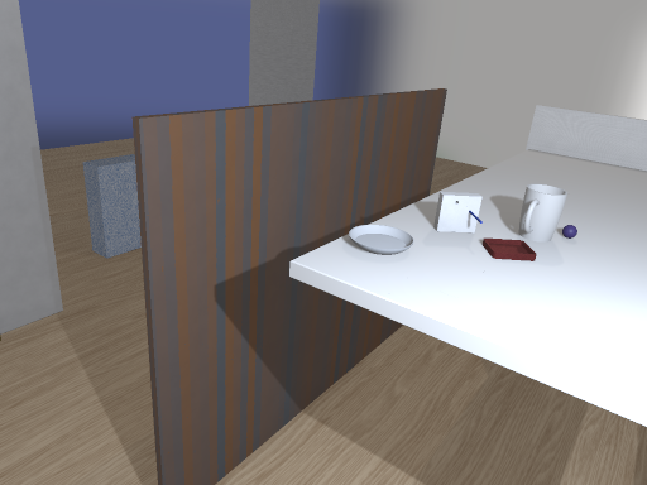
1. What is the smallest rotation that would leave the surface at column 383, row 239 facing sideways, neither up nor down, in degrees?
88
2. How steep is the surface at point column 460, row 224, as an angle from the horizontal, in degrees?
90
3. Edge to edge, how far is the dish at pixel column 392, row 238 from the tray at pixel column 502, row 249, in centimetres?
13
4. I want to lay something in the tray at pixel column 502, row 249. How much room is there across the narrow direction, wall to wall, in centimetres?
6
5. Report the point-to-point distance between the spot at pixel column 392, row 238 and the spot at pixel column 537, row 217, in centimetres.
28
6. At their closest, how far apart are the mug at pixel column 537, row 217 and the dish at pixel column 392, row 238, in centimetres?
22
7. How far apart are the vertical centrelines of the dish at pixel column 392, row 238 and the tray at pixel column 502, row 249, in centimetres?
23
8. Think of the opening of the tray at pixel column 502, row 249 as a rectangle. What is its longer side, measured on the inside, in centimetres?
7
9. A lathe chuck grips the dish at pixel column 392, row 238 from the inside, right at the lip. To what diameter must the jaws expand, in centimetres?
11
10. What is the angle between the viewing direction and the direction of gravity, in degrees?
67
